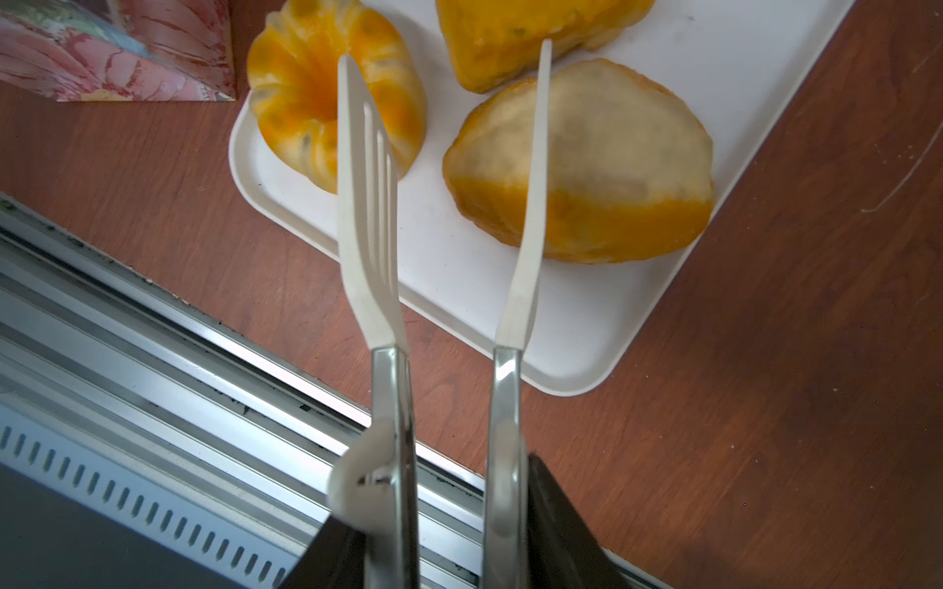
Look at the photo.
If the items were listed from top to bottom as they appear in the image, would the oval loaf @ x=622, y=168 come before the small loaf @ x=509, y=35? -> No
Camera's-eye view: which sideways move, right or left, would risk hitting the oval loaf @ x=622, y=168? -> Right
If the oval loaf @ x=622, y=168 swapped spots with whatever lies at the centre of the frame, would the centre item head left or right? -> Right
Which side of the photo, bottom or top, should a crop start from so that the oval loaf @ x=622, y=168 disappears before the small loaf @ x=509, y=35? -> Bottom
